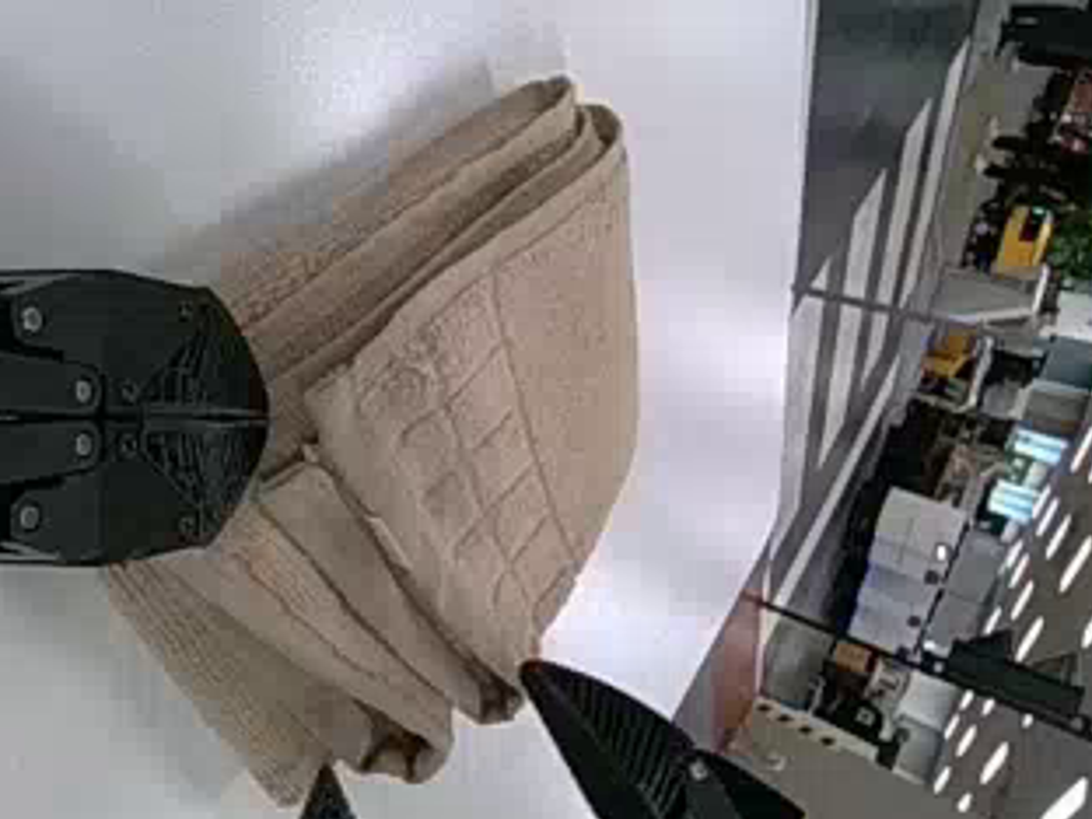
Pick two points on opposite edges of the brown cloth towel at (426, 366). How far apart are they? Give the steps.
True size ~ 24.4 cm
Opposite edges: (263, 787), (536, 86)
Size in pixels = sqrt((536 - 263)**2 + (787 - 86)**2) = 752 px
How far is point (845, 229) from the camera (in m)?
4.02
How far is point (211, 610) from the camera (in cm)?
20.7
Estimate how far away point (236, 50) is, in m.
0.17
